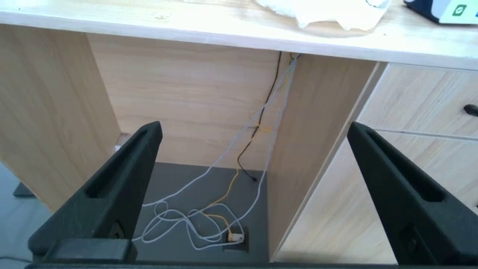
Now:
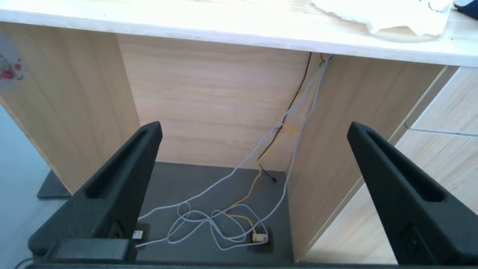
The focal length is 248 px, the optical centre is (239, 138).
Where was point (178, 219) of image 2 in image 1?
[154, 218]
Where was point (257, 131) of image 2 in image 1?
[234, 130]
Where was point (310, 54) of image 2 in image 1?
[280, 52]
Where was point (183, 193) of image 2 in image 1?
[161, 192]
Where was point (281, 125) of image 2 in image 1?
[257, 124]
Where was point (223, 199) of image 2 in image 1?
[201, 198]
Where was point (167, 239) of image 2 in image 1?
[142, 238]
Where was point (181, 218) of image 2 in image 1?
[158, 217]
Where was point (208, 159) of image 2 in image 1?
[187, 158]
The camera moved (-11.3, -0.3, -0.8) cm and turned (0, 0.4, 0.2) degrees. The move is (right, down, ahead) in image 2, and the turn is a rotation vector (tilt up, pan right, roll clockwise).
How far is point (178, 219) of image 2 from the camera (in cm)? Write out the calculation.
Match in image 1: (154, 218)
Lens distortion: small
With the camera's turn undone = (154, 218) rotated by (0, -0.4, -0.2) degrees = (152, 218)
Shift in x = 152 − 178 = -26 px
Pixels from centre = 152 − 239 = -87 px
Depth = (focal length × move right − pixels from centre × move ahead) / shift = (248 × (-11.3) − (-87) × (-0.8)) / (-26) = (-2802.4 − 69.6) / (-26) = -2872 / (-26) = 110.5 cm
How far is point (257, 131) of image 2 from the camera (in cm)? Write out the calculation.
Match in image 1: (234, 130)
Lens distortion: small
With the camera's turn undone = (234, 130) rotated by (0, -0.4, -0.2) degrees = (232, 130)
Shift in x = 232 − 257 = -25 px
Pixels from centre = 232 − 239 = -7 px
Depth = (focal length × move right − pixels from centre × move ahead) / shift = (248 × (-11.3) − (-7) × (-0.8)) / (-25) = (-2802.4 − 5.6) / (-25) = -2808 / (-25) = 112.3 cm
